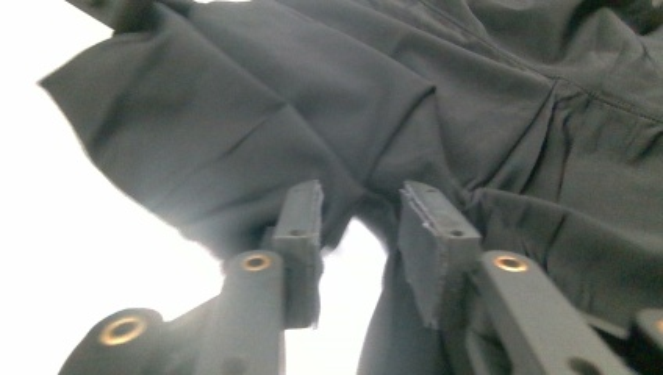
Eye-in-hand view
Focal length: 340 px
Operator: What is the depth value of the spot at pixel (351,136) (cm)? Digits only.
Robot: 16.0
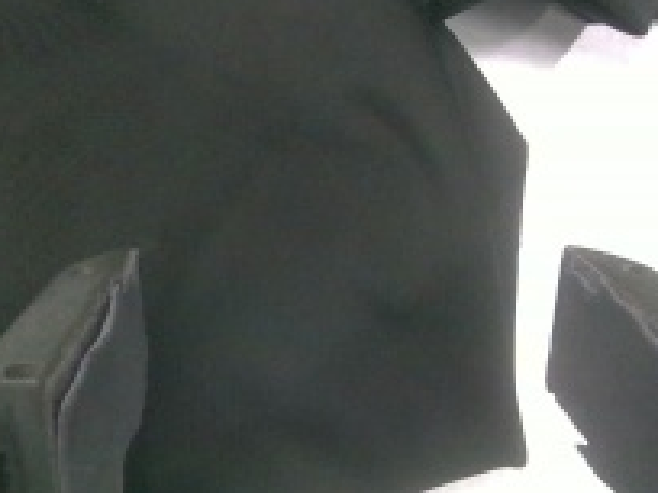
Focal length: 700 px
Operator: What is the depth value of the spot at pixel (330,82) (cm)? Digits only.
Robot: 16.9
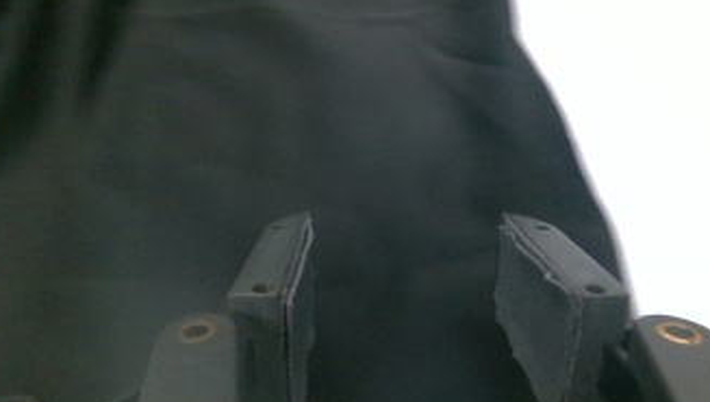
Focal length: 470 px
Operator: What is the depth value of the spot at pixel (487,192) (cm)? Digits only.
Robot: 13.0
